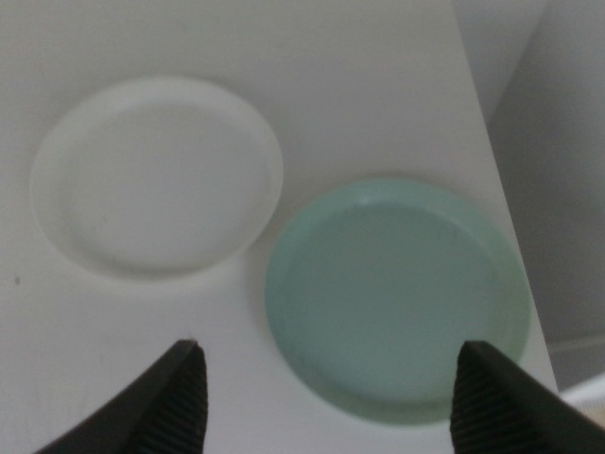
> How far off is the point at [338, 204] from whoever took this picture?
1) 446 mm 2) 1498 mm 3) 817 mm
1
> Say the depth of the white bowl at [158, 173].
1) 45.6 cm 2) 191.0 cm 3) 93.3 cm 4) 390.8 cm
1
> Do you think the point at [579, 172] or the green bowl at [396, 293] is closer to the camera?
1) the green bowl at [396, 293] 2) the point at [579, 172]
1
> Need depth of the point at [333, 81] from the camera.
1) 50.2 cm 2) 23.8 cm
1
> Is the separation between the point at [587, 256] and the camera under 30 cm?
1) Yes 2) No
2
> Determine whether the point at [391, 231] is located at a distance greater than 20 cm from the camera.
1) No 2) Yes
2
